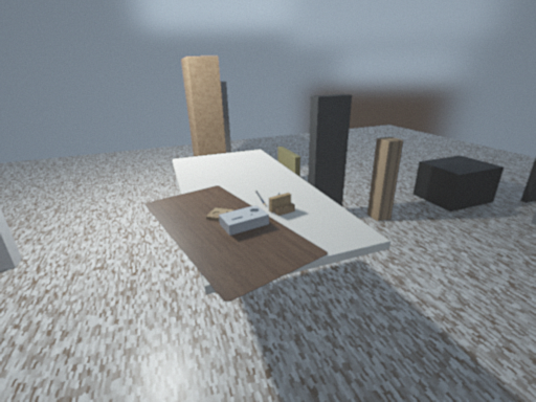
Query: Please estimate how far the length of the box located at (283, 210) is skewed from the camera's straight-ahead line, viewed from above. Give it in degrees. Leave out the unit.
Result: 62
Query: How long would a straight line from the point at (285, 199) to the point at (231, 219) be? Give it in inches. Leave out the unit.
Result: 9
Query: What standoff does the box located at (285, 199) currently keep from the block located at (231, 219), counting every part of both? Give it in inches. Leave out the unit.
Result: 2
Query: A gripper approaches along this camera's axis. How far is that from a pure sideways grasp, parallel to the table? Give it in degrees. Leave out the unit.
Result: 24
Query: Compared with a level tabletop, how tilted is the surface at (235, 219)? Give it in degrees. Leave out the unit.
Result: 5
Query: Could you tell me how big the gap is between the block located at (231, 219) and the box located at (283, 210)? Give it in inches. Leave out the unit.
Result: 2
